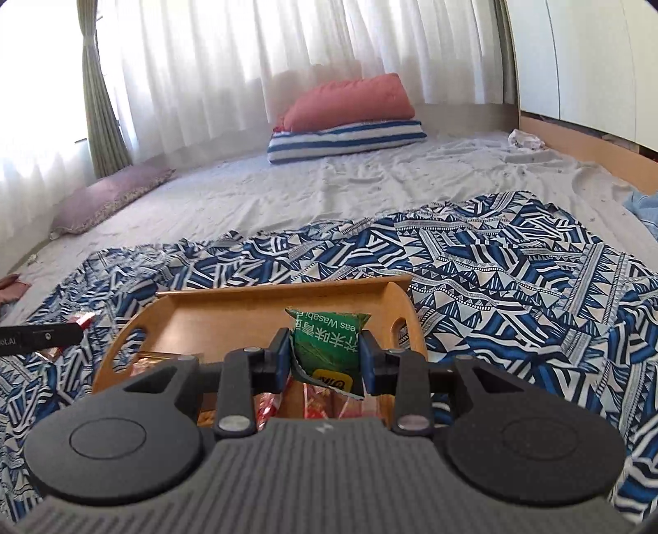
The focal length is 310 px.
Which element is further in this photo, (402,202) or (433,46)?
(433,46)

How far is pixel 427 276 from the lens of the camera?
0.411 m

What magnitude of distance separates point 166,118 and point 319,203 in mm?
1325

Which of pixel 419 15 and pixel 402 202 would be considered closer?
pixel 402 202

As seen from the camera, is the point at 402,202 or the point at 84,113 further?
the point at 84,113

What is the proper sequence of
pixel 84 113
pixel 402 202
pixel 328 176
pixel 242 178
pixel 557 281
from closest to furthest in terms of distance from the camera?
pixel 557 281 → pixel 402 202 → pixel 328 176 → pixel 242 178 → pixel 84 113

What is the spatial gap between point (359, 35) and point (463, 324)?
4.951 ft

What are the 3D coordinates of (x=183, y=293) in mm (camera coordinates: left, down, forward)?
(216, 47, 428)

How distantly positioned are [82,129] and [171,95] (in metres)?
0.584

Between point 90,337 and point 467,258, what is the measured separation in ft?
1.974

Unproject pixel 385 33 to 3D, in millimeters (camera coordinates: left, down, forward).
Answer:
(-300, -1144, 1199)

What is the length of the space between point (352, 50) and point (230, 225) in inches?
46.76

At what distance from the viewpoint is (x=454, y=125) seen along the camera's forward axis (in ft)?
4.612

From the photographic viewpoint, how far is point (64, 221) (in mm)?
1034

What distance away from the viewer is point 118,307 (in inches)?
17.05

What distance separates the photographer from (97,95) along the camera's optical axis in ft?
3.849

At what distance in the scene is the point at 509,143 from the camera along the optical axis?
1005mm

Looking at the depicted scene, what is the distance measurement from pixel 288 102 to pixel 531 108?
1198 mm

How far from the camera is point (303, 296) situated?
15.80 inches

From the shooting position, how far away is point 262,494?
0.038m

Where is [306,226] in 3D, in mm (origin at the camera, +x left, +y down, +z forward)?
(39, -70, 609)

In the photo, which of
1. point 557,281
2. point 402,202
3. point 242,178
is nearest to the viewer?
point 557,281

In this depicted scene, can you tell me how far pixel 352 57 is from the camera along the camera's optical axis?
1298 millimetres
